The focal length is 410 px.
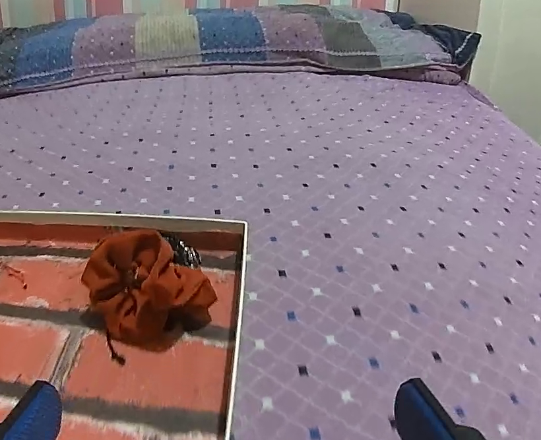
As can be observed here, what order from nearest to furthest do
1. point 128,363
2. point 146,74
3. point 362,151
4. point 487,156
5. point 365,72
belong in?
point 128,363
point 362,151
point 487,156
point 146,74
point 365,72

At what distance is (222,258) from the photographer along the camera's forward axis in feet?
1.185

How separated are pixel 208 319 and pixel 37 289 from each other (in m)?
0.155

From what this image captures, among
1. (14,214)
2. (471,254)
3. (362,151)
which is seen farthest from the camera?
(362,151)

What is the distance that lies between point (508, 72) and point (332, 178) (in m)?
1.015

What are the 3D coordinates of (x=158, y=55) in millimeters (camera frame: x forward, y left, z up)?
(935, 266, 419)

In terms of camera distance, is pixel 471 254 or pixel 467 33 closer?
pixel 471 254

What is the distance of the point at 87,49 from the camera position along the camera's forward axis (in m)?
0.902

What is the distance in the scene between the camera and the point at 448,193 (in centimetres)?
49.9

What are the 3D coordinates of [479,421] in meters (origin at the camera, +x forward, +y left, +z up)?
(0.227, -0.148, -0.130)

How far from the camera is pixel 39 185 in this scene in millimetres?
457

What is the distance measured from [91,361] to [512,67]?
4.538 ft

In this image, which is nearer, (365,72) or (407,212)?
(407,212)

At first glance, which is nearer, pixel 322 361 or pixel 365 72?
pixel 322 361

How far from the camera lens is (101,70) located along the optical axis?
2.980 ft

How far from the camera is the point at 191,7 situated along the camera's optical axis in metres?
1.441

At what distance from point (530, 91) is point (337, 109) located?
88.7 cm

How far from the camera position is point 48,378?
0.764 feet

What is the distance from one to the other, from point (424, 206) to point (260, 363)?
0.297 m

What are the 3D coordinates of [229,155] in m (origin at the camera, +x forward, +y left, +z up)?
(0.541, 0.053, 0.087)

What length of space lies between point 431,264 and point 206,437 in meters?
0.263

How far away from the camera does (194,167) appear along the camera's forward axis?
0.507 metres

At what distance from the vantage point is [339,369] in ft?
0.873
